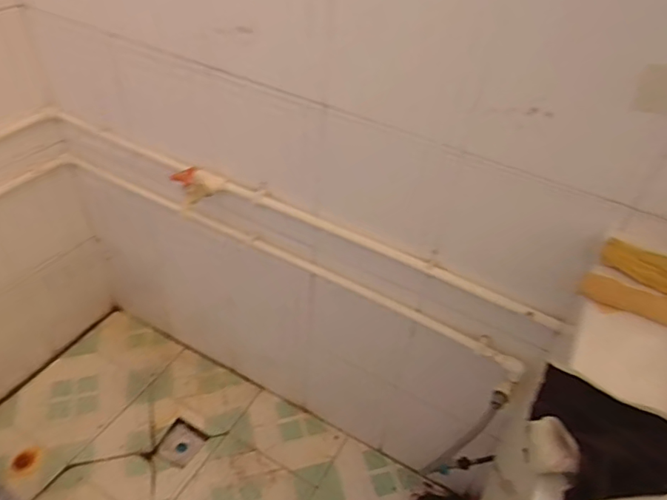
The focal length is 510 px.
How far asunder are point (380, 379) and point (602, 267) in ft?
2.234

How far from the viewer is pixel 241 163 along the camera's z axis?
1055 millimetres

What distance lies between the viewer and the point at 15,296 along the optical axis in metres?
1.470

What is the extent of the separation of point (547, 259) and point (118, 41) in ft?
2.944

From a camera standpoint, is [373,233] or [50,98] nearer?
[373,233]

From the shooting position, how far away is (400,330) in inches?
43.11

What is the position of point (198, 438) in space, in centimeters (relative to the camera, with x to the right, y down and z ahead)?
(-38.5, 53.9, 146.9)

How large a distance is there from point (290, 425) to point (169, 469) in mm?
347

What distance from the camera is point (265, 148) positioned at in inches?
38.43

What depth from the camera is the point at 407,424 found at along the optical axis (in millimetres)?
1292

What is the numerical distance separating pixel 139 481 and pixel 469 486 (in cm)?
86.6

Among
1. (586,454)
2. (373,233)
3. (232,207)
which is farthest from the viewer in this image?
(232,207)

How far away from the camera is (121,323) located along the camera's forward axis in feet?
5.578

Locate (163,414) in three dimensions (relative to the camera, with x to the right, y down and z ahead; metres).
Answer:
(-0.498, 0.484, 1.510)

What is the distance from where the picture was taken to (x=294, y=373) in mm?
1472

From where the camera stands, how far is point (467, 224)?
36.64 inches

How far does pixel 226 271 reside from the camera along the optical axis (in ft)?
4.321

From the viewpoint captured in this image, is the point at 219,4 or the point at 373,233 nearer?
the point at 219,4

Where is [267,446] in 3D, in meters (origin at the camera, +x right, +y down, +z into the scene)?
(-0.185, 0.554, 1.447)

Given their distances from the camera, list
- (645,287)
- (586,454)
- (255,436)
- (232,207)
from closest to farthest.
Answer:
1. (586,454)
2. (645,287)
3. (232,207)
4. (255,436)

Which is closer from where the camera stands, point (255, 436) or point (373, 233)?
point (373, 233)

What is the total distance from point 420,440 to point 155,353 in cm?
87.8

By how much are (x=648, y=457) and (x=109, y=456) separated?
1332 mm
